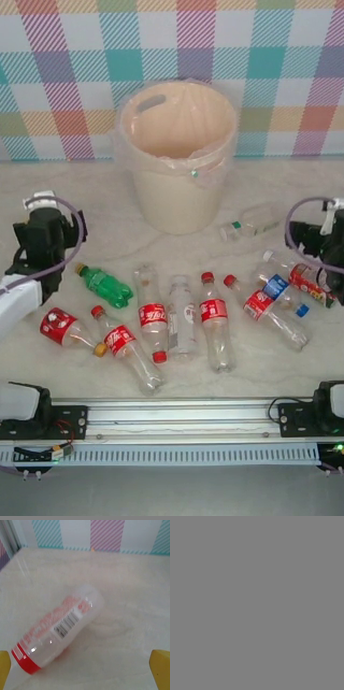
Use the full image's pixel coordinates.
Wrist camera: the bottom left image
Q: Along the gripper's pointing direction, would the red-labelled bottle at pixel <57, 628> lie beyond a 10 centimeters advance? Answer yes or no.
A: no
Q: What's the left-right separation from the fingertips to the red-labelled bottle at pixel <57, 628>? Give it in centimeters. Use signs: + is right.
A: -2.7
